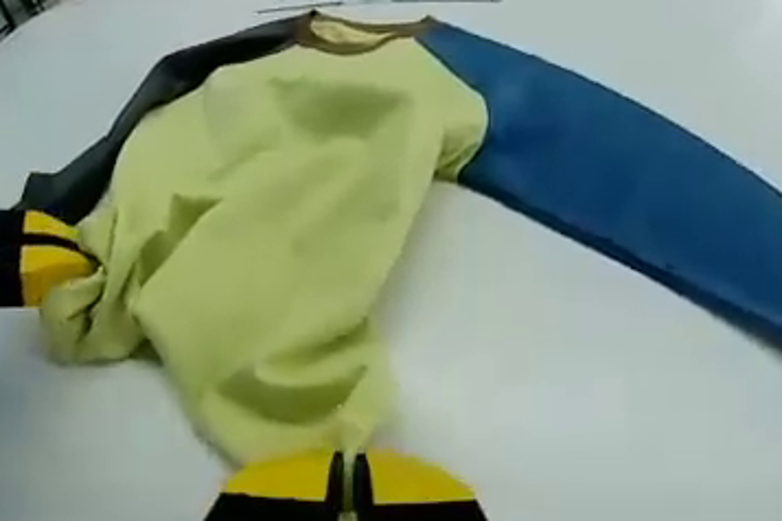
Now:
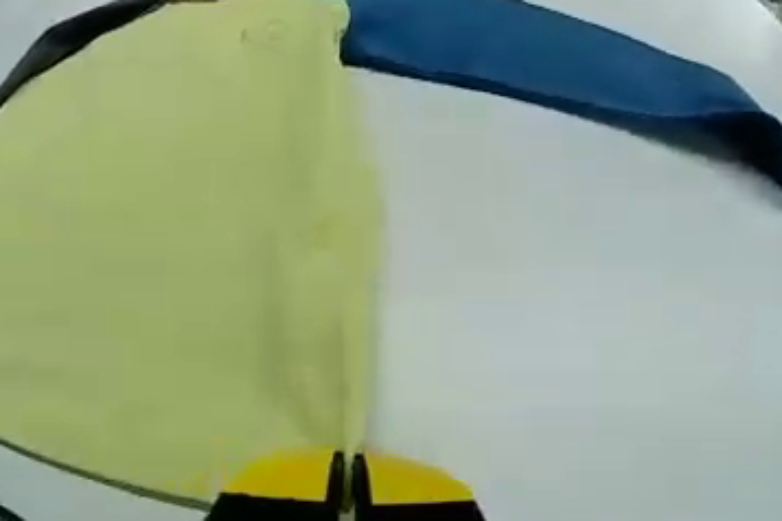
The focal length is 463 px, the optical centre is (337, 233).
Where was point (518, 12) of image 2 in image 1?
[670, 141]
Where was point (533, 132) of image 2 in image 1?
[680, 342]
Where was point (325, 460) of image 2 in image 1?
on the gripper
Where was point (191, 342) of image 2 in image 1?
out of view
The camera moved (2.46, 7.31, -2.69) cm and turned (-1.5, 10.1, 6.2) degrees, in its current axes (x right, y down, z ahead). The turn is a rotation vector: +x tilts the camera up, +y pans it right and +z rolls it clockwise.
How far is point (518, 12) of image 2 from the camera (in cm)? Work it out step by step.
Match in image 1: (670, 141)
Lens distortion: too large to triangulate
Depth ≈ 27.6 cm
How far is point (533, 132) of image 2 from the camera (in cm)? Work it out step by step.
Match in image 1: (680, 342)
Lens distortion: too large to triangulate
Depth ≈ 19.7 cm
